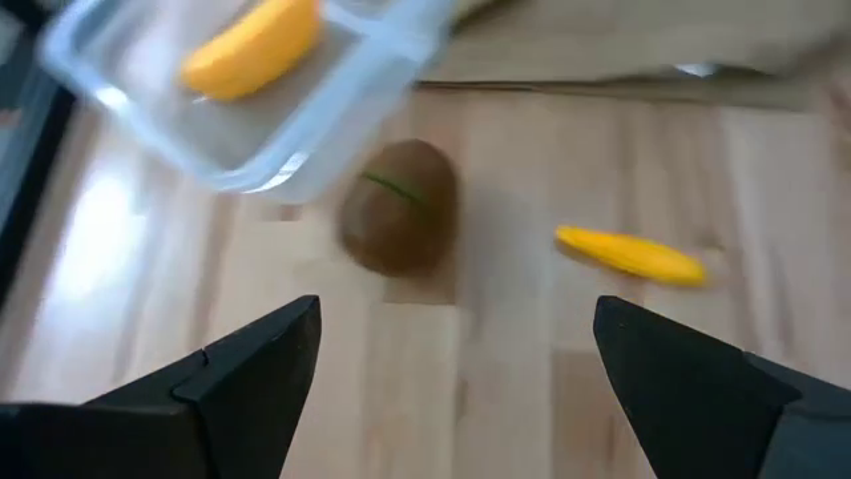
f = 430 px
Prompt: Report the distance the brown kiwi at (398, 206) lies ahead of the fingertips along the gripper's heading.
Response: 85 millimeters or so.

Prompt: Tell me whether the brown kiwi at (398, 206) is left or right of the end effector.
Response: Going by the photo, left.

